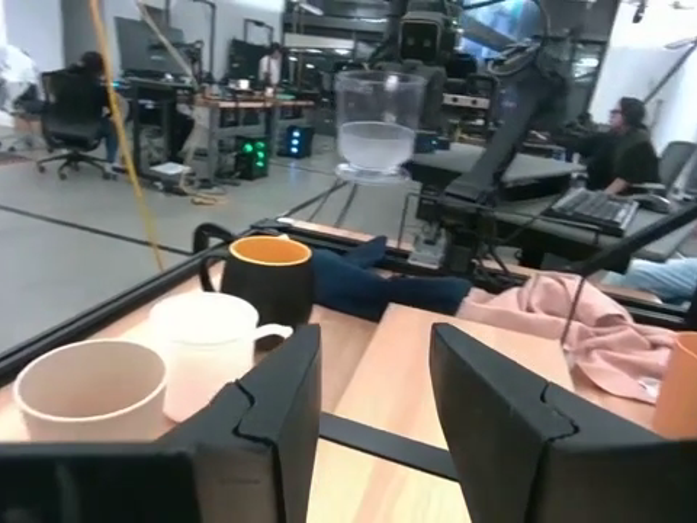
For the TCP to aim directly at the beige cup at 90,387, the required in-plane correction is 0.172m to the left and 0.125m down.
The handle at 270,329 lies roughly 0.316m from the fingertips.
With respect to the gripper tips, the lateral displacement of the dark mug at 267,276 is 0.080m to the left.
To line up with the white mug at 204,321, the gripper must shift left.
The beige cup at 90,387 sits 0.308m from the camera.
Moving straight along its axis, the tool tip reaches the level of the white mug at 204,321 after 0.256m.
